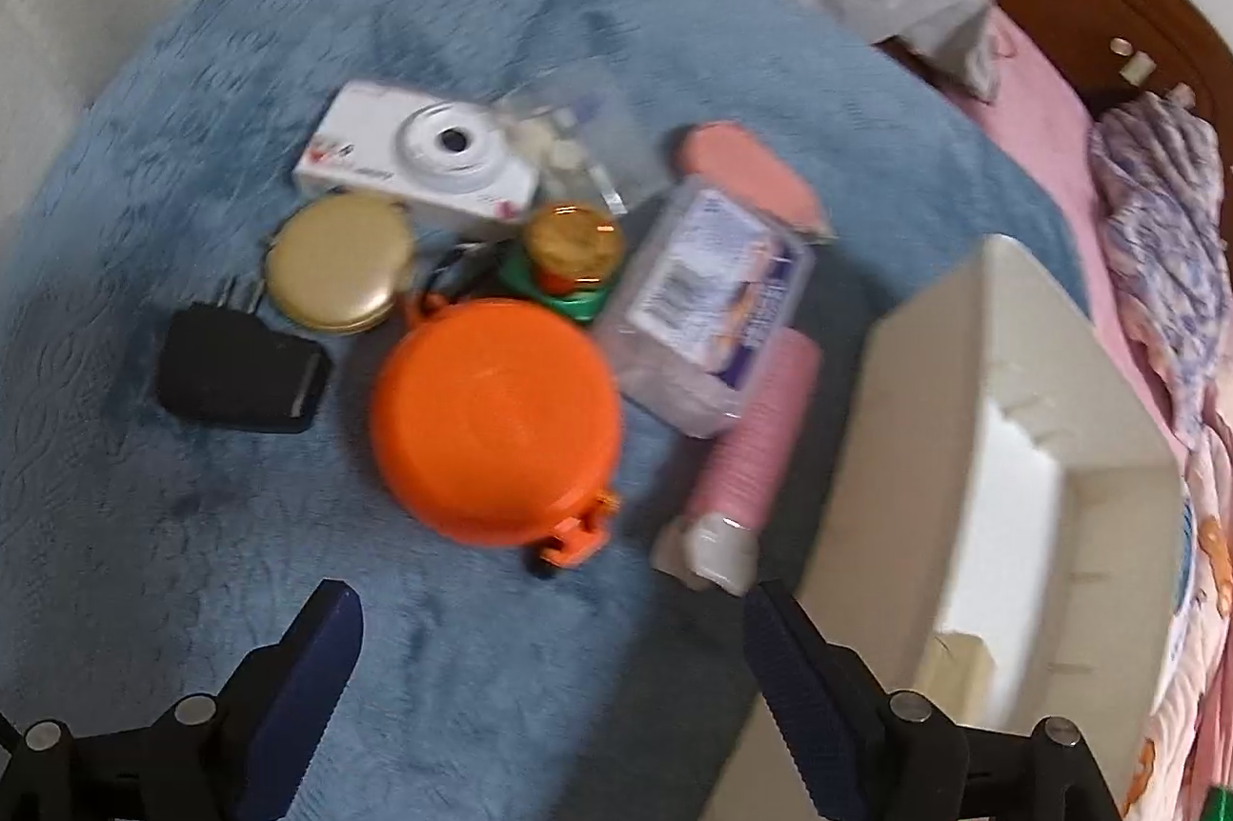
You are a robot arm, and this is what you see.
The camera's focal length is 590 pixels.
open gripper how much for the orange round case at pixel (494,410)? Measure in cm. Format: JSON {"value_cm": 7.5}
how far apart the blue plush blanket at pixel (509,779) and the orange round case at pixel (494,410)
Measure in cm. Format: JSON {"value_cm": 13.1}
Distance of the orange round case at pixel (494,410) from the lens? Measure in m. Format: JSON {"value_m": 0.167}
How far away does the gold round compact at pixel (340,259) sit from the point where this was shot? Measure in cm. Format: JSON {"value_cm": 19.1}
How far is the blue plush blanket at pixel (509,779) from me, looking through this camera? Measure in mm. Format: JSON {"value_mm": 183}
